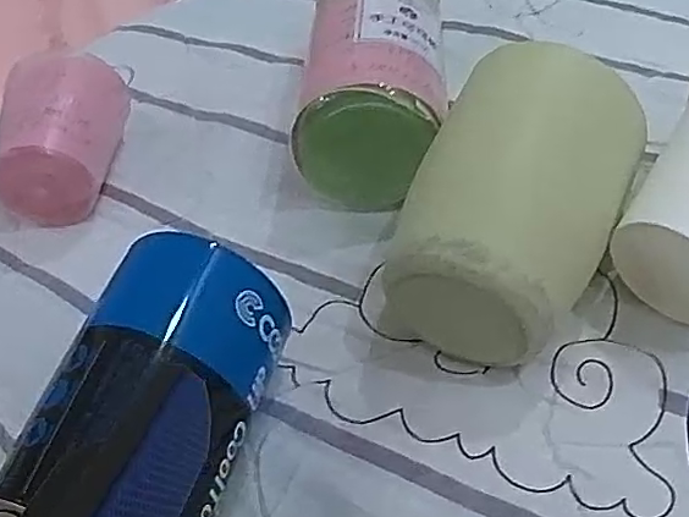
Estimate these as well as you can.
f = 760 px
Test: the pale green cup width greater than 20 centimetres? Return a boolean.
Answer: False
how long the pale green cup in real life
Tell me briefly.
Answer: 11.9 centimetres or so.
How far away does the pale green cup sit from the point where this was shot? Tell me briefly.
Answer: 24.0 centimetres, roughly.
